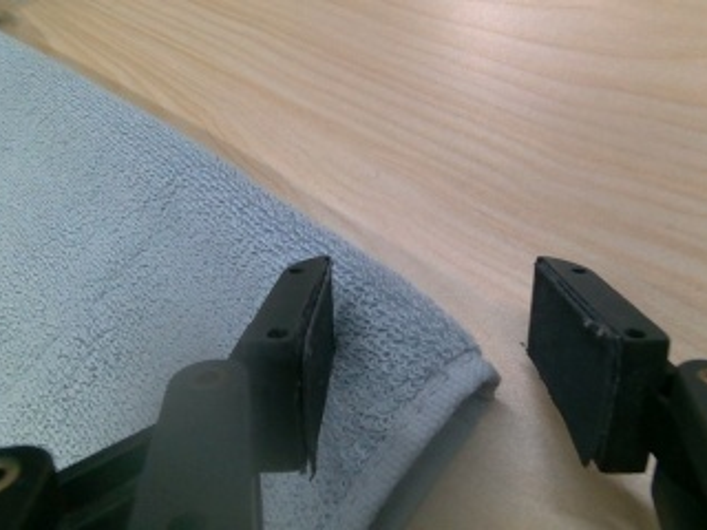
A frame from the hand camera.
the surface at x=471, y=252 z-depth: 13.0 cm.
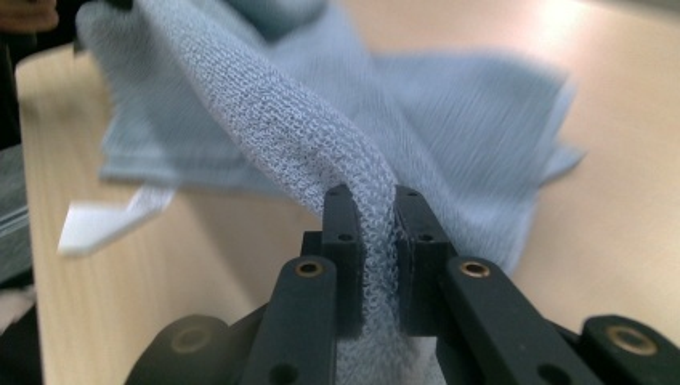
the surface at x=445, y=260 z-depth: 7.6 cm.
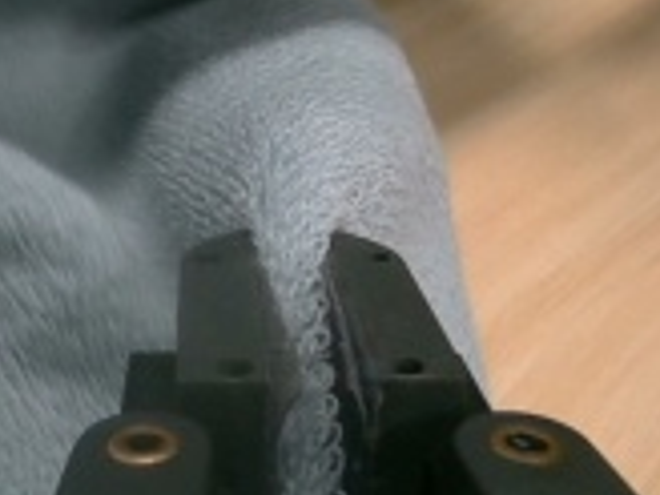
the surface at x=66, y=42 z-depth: 18.0 cm.
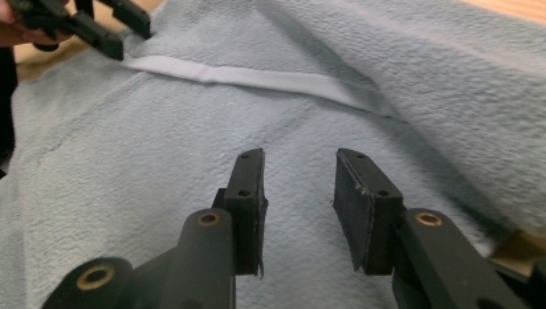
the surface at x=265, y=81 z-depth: 20.1 cm.
